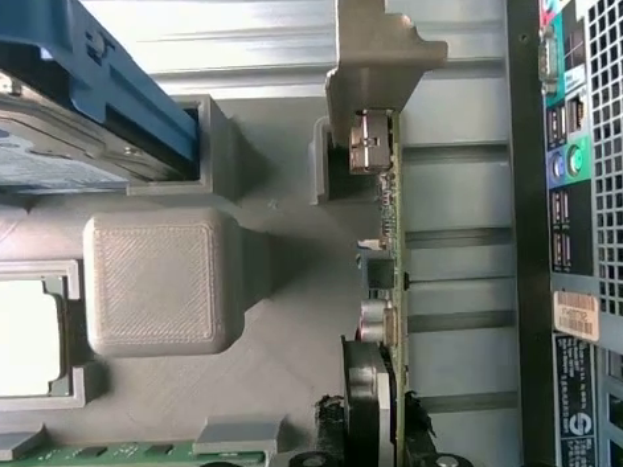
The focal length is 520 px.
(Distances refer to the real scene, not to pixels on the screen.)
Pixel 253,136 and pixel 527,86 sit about 0.126 metres from each other.
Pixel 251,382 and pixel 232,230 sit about 0.150 metres from each other.
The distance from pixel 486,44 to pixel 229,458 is 0.221 metres.
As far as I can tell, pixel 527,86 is 0.230 metres from the camera.
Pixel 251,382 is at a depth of 0.243 metres.
